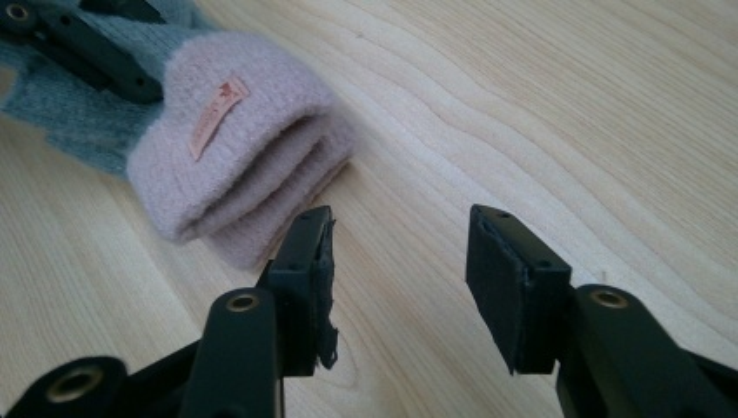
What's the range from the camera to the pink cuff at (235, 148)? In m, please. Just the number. 0.133
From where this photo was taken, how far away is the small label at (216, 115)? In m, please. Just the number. 0.136
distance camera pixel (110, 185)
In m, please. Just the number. 0.187
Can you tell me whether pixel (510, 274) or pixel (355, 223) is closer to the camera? pixel (510, 274)
